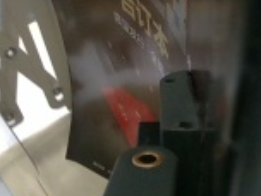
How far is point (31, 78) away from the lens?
0.304 metres

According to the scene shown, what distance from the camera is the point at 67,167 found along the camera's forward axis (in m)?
0.319

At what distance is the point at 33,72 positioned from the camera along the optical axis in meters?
0.302

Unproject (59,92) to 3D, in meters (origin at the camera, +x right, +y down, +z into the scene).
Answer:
(-0.060, -0.005, 0.331)

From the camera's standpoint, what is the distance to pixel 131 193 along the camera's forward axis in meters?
0.067

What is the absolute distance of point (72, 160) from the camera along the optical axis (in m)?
0.322

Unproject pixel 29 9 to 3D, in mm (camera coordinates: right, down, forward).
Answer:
(-66, -59, 261)

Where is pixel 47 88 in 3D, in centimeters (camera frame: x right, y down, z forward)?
(-6.8, -0.8, 32.0)

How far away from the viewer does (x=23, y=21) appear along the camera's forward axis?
266mm

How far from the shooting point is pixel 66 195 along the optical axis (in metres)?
0.304

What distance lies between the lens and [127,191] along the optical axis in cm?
6.8

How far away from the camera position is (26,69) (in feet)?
0.971
